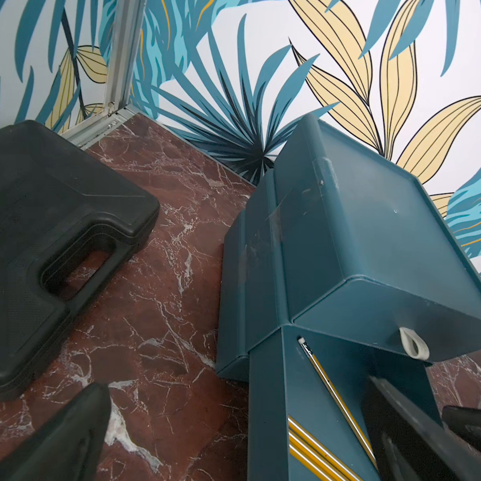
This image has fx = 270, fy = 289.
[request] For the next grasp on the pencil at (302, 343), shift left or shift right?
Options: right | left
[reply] right
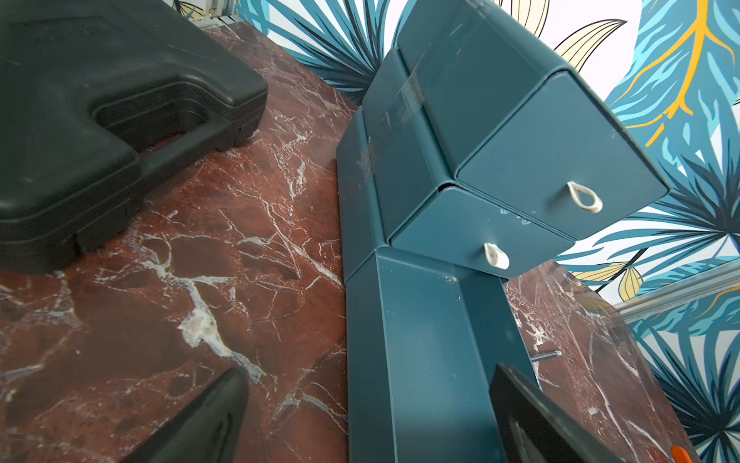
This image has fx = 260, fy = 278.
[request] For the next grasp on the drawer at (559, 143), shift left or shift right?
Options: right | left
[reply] right
